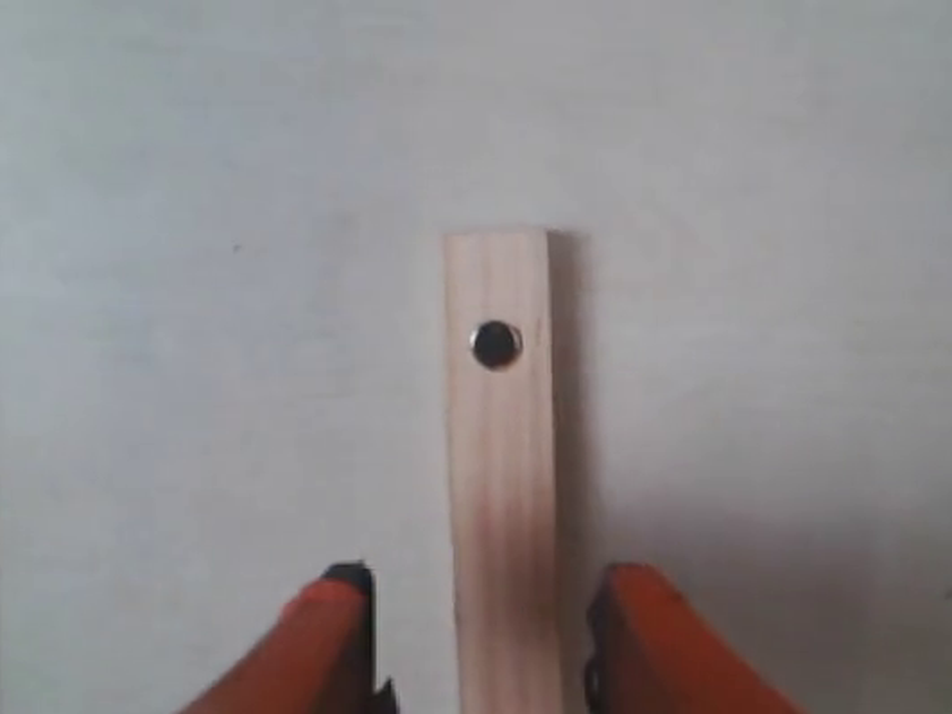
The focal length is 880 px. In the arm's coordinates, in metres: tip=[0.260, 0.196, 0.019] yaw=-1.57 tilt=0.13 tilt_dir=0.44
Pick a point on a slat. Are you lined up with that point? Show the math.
Slat: at (501, 411)
Spot straight below the gripper: (498, 557)
Offset right in the picture ≈ -0.001 m
Offset up in the picture ≈ 0.023 m
Picture right, in the arm's axes = (cos(yaw), sin(yaw)) = (cos(-1.57), sin(-1.57)) = (0.001, -1.000)
Picture up, in the arm's axes = (-sin(yaw), cos(yaw)) = (1.000, 0.001)
Move = offset right · picture right + offset up · picture up = -0.001 · (0.001, -1.000) + 0.023 · (1.000, 0.001) = (0.023, 0.001) m
Goal = tip + move = (0.260, 0.196) + (0.023, 0.001) = (0.283, 0.197) m
Distance to move = √(0.023² + 0.001²) = 0.023 m
Lined up (within 0.02 m)? 0.023 ≥ 0.02, so no
